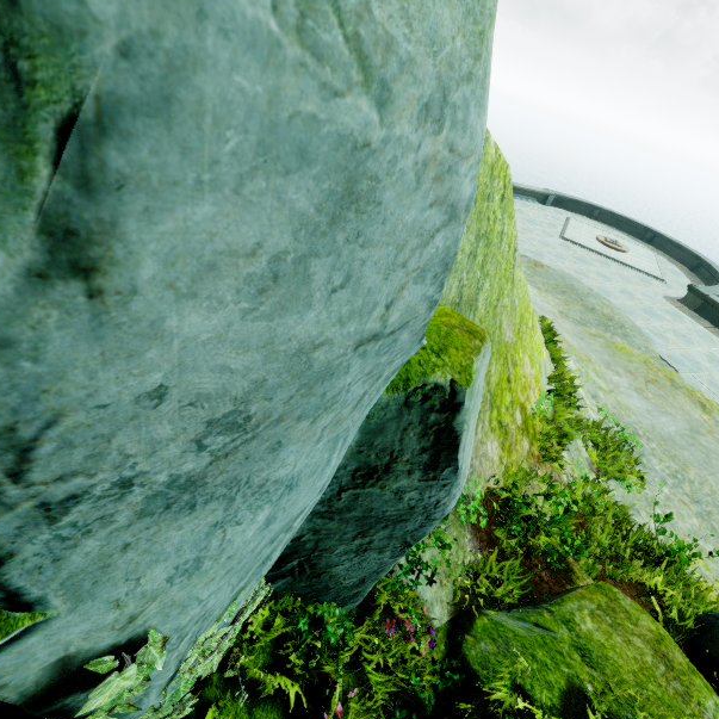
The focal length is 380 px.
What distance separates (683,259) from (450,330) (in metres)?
29.3

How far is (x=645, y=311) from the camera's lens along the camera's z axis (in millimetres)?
15780

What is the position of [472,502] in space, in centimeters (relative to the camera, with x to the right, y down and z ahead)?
(138, 173, 463)

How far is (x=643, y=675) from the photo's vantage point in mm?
3591

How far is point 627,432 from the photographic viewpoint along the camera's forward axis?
8.25m

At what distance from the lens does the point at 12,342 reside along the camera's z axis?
68 cm

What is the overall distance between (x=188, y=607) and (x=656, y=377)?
1275 cm

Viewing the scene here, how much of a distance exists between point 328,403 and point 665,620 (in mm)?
5222

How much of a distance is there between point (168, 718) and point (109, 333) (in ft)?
10.6

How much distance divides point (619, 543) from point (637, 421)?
467cm

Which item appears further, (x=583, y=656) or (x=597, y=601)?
(x=597, y=601)

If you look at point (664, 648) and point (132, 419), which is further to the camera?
point (664, 648)

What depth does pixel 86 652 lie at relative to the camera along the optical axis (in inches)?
57.2

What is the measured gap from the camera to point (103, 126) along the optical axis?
22.1 inches

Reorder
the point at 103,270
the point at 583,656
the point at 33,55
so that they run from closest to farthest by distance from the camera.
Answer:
the point at 33,55
the point at 103,270
the point at 583,656

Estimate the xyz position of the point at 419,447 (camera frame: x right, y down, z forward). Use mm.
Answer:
(396, 579, 2520)

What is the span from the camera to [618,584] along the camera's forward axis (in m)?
4.86

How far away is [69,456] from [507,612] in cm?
483

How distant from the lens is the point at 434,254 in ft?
4.21

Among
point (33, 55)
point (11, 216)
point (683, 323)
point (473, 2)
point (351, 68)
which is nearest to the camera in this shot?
point (33, 55)

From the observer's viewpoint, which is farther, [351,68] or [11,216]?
[351,68]

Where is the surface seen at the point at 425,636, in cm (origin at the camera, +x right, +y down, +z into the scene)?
(67, 280, 391)

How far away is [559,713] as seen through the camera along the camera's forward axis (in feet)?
10.7
